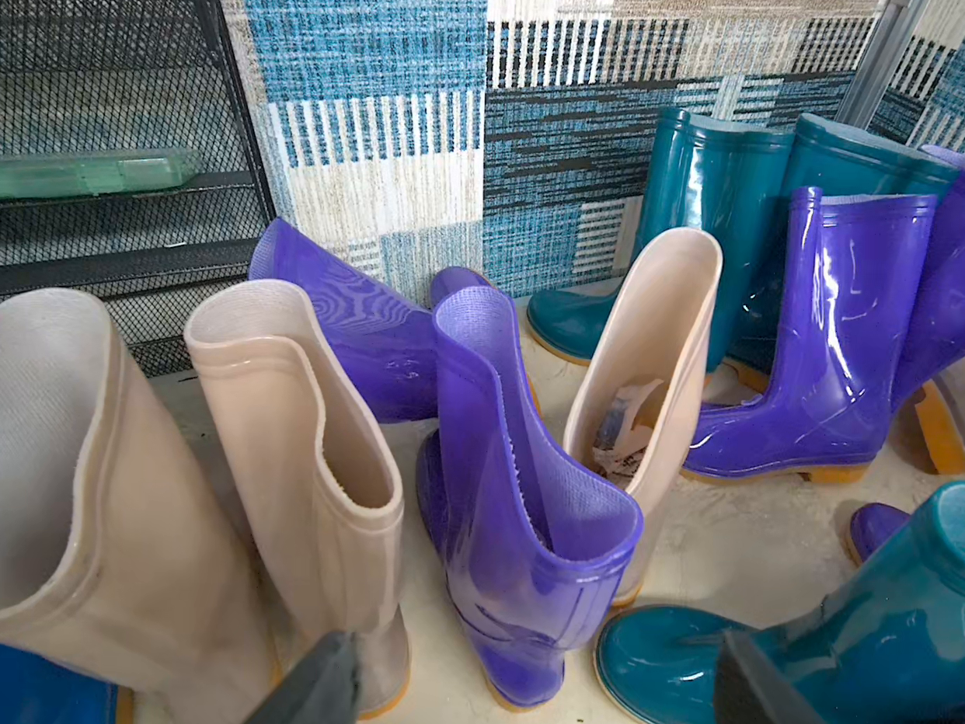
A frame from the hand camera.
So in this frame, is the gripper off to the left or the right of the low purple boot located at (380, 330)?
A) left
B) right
B) right
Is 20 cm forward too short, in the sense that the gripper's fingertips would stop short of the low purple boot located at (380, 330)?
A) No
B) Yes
B) Yes
